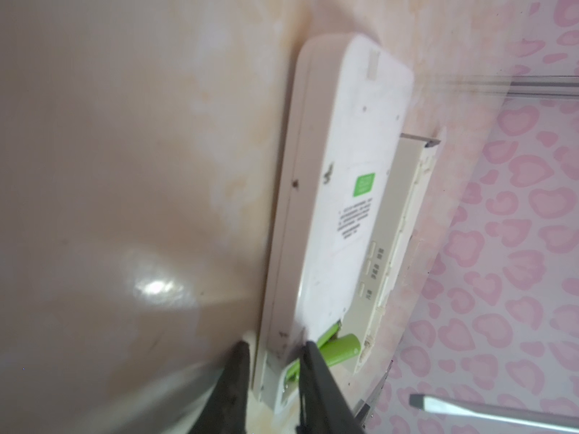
Roughly how far is point (98, 262) from point (524, 225) in the actual scene? Tell me briefly. Close to 0.807m.
Compute the depth of point (370, 146) in camera coordinates. Answer in a sentence. Its depth is about 0.083m.
What is the true 3D distance from point (439, 352) to point (370, 146)? Tell me briefly. Straight line: 0.767m.
So is point (151, 392) further from the camera than 0.16m, would you say? Return a boolean. false
Which is farther away in this picture, point (98, 262) or point (389, 408)? Tell me briefly. Point (389, 408).
Can you tell if point (284, 286) is more than 0.05m away from the camera? Return a boolean. true
